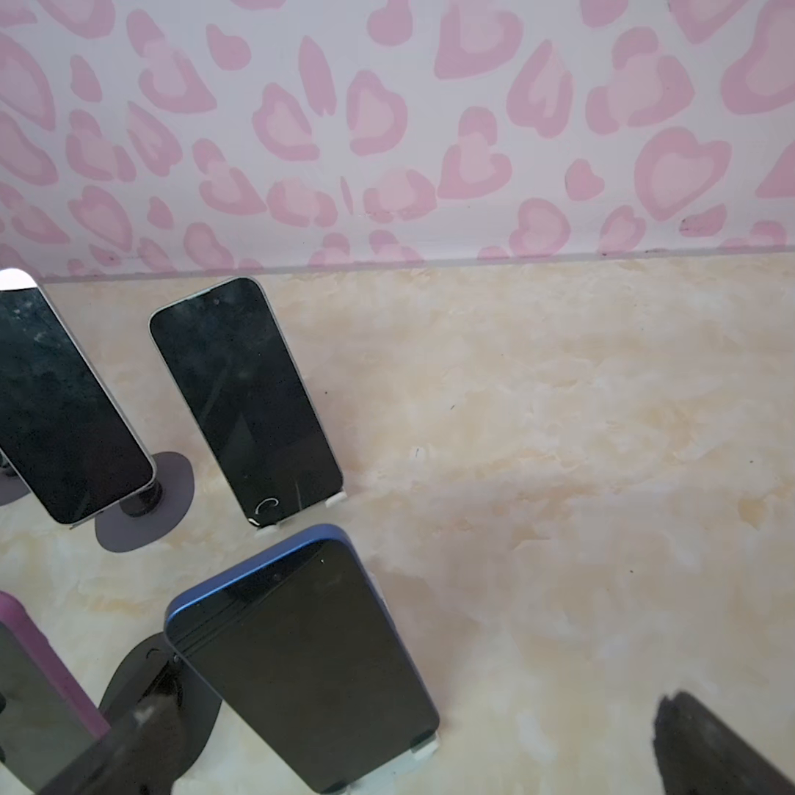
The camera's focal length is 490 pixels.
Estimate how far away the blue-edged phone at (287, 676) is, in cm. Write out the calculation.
Actual span: about 7.2 cm
Edge pixels: (232, 707), (390, 620)
Span in pixels = sqrt((390 - 232)^2 + (707 - 620)^2) = 180 px
Distance from the camera = focal length * actual span / span in pixels = 490 * 7.2 / 180 = 19.6 cm
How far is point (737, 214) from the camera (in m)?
0.44
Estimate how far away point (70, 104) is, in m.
0.48
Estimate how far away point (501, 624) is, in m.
0.30
